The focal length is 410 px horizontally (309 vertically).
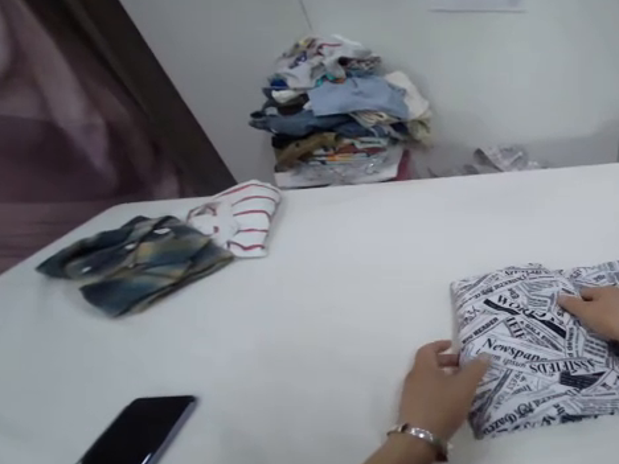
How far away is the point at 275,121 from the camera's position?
4.435 feet

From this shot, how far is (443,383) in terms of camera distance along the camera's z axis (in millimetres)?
356

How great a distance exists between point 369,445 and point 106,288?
0.542 metres

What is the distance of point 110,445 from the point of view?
0.546m

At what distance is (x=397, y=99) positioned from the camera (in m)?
1.229

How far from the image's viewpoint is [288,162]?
53.73 inches

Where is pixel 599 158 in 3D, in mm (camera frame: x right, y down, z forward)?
(1053, -388, 1305)

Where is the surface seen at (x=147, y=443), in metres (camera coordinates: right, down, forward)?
(-0.149, 0.288, 0.531)

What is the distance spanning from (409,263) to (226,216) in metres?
0.428

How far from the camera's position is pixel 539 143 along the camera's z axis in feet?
4.451

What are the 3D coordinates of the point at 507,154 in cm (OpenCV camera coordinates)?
(70.1, -39.5, 141.1)

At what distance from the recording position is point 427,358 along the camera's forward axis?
408mm

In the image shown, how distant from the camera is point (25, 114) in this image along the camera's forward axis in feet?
5.293

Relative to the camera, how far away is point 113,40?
1993 millimetres
